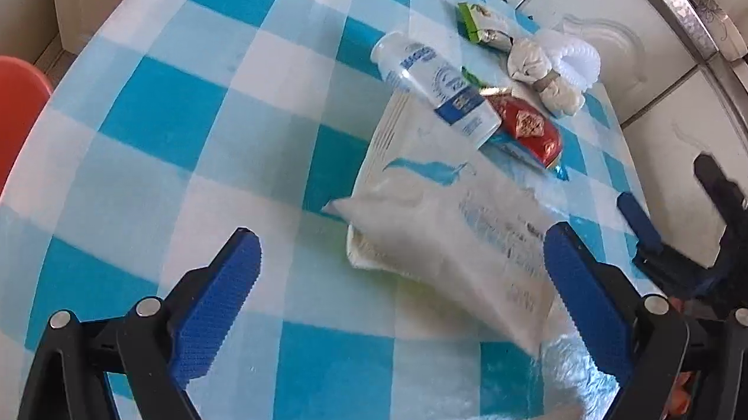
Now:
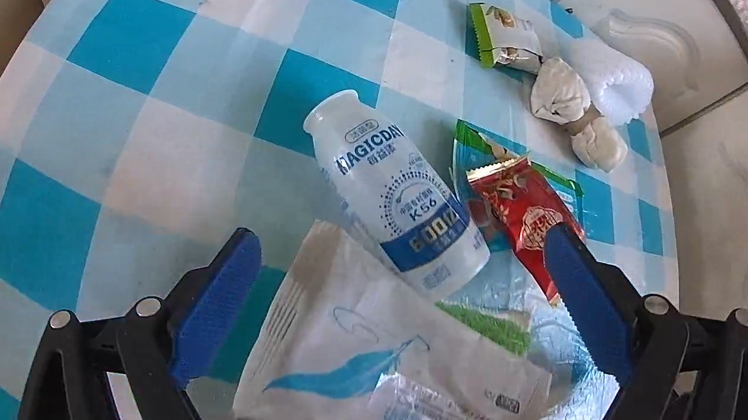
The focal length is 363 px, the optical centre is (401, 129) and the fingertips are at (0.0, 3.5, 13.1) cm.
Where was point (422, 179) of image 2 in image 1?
[454, 71]
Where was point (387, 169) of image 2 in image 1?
[433, 66]
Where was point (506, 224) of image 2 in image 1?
[506, 120]
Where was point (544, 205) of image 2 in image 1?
[529, 110]
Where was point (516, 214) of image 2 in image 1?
[511, 114]
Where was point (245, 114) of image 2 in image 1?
[328, 46]
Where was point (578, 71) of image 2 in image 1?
[540, 44]
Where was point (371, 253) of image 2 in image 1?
[431, 111]
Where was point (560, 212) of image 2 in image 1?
[539, 117]
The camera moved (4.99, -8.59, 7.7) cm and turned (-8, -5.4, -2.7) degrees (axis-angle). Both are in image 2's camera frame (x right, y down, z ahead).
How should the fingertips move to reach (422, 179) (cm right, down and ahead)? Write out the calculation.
In image 1: (454, 71)
Lens distortion: small
Without the rotation = (454, 71) rotated by (8, 5.4, 2.7) degrees = (496, 19)
Shift in y = 19 - 179 = -160 px
Pixels from centre = 19 - 129 = -110 px
Depth = (focal length * move down - pixels from centre * move ahead) / shift = (363 * (-8.59) - (-110) * 7.7) / (-160) = (-3118.17 - (-847)) / (-160) = -2271.17 / (-160) = 14.2 cm
Right of the camera = (x - centre x) * depth / focal length = (422 - 401) * 14.2 / 363 = 0.8 cm
Down from the camera = (y - centre y) * depth / focal length = (179 - 129) * 14.2 / 363 = 2.0 cm
Offset = (right, down, depth) - fingertips = (0.8, 2.0, 14.2) - (0.0, 3.5, 13.1) = (0.8, -1.5, 1.1) cm
Is that point where the fingertips would close? maybe
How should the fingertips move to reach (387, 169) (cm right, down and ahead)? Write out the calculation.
In image 1: (433, 66)
Lens distortion: small
Without the rotation = (433, 66) rotated by (8, 5.4, 2.7) degrees = (474, 13)
Shift in y = 13 - 169 = -156 px
Pixels from centre = 13 - 129 = -116 px
Depth = (focal length * move down - pixels from centre * move ahead) / shift = (363 * (-8.59) - (-116) * 7.7) / (-156) = (-3118.17 - (-893.2)) / (-156) = -2224.97 / (-156) = 14.3 cm
Right of the camera = (x - centre x) * depth / focal length = (387 - 401) * 14.3 / 363 = -0.6 cm
Down from the camera = (y - centre y) * depth / focal length = (169 - 129) * 14.3 / 363 = 1.6 cm
Offset = (right, down, depth) - fingertips = (-0.6, 1.6, 14.3) - (0.0, 3.5, 13.1) = (-0.6, -1.9, 1.2) cm
Is that point where the fingertips would close? no
